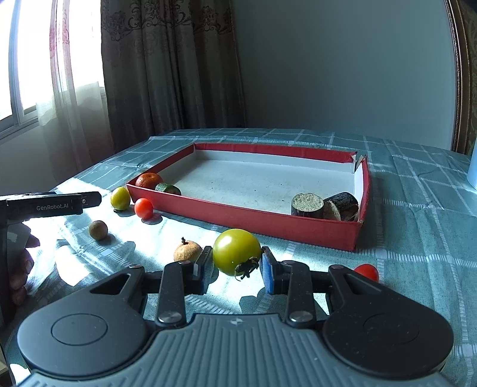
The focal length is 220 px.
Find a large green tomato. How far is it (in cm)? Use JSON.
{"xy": [237, 251], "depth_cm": 12.7}
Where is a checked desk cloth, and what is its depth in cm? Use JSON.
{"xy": [417, 226], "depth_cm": 19.8}
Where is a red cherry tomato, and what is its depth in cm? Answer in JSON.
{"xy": [144, 207], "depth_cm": 27.7}
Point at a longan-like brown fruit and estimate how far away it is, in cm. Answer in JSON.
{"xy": [188, 251], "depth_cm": 18.9}
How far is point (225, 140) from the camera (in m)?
0.565
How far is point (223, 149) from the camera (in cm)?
42.6
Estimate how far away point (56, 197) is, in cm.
15.7
